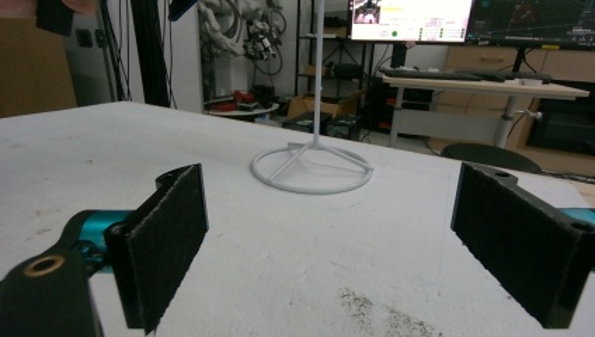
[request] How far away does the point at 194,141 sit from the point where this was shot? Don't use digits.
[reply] Forty-three centimetres.
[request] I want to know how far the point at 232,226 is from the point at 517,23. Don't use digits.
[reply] One hundred eighty centimetres.
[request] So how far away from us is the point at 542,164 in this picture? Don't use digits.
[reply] Two hundred sixteen centimetres.
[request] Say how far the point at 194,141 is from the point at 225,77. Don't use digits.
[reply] Two hundred forty-seven centimetres.
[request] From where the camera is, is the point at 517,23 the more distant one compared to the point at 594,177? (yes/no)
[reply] No.
